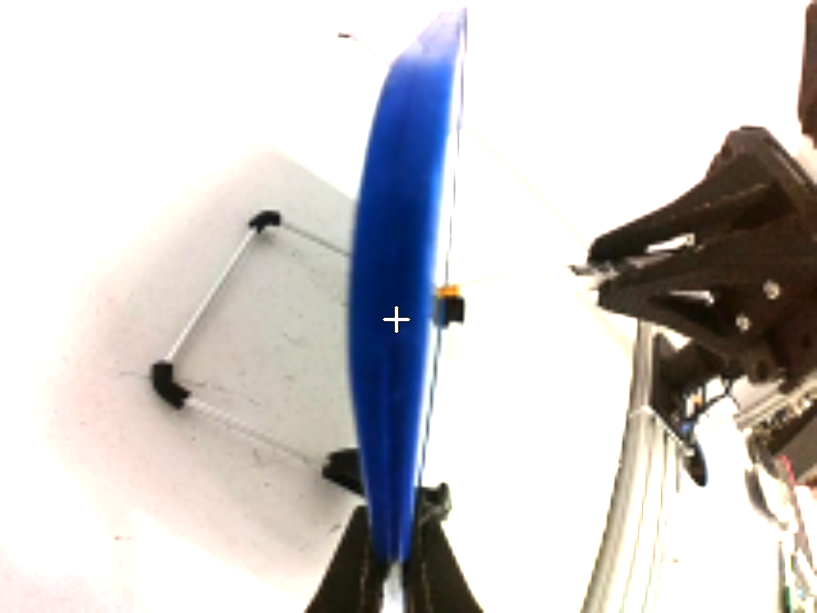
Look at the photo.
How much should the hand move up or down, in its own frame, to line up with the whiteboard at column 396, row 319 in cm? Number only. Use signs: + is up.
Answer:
6.1
